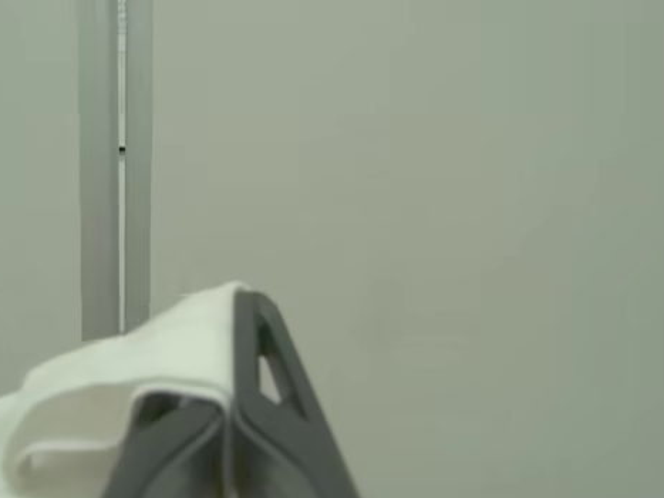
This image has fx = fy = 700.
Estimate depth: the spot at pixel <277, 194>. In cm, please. Approximately 63 cm
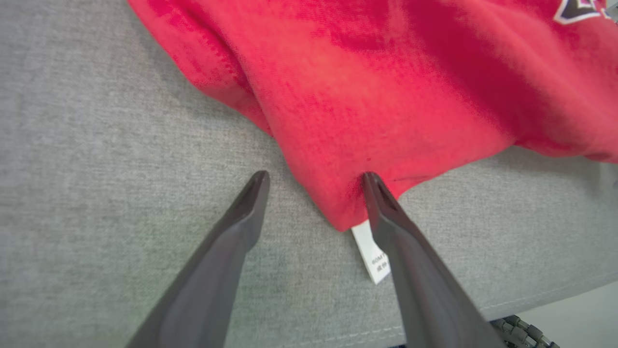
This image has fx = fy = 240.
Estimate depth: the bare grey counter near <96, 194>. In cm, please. Approximately 8 cm
